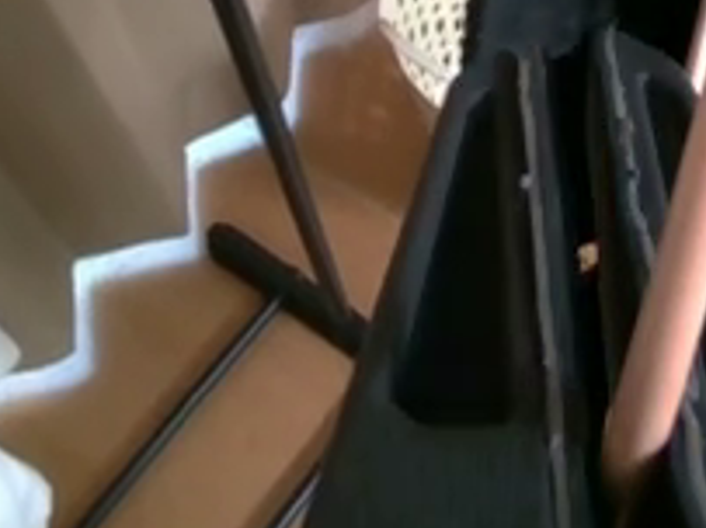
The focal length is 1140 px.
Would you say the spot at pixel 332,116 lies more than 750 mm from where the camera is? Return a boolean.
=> True
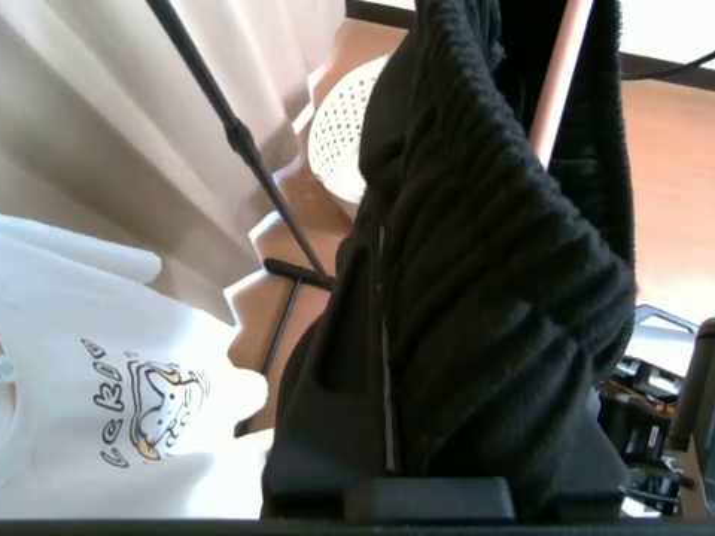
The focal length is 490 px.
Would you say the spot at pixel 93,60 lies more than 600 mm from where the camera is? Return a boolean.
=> True
